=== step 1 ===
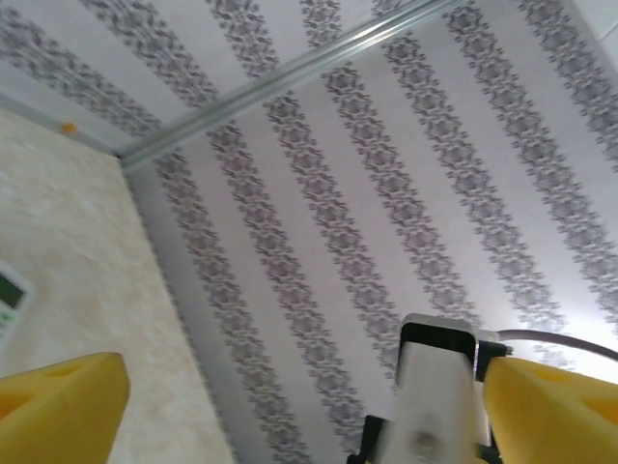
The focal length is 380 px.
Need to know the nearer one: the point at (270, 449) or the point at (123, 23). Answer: the point at (123, 23)
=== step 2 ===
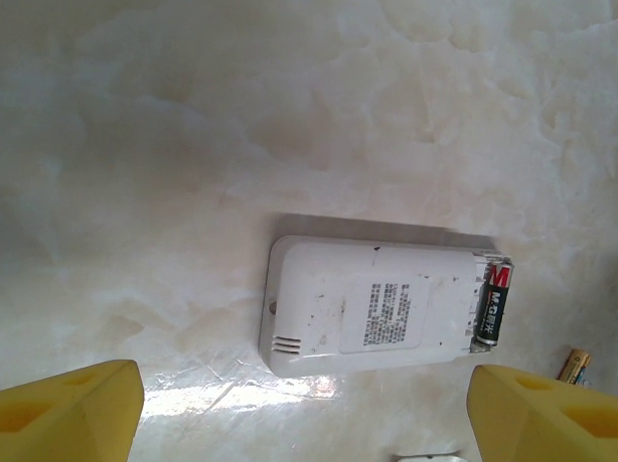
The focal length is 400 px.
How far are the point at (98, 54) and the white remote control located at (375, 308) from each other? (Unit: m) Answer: ~0.129 m
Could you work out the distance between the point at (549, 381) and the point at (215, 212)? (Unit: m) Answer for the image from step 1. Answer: ~0.758 m
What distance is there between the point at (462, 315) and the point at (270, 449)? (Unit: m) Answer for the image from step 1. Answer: ~0.451 m
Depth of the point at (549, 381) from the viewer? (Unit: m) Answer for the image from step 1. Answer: ~0.076 m
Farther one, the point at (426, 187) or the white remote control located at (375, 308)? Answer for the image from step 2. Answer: the point at (426, 187)
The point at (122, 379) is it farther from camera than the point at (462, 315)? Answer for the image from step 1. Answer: no
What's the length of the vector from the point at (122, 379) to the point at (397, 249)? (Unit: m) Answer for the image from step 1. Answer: ~0.680 m
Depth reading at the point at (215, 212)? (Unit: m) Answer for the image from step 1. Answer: ~0.793 m
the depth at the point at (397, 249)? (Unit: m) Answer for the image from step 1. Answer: ~0.734 m
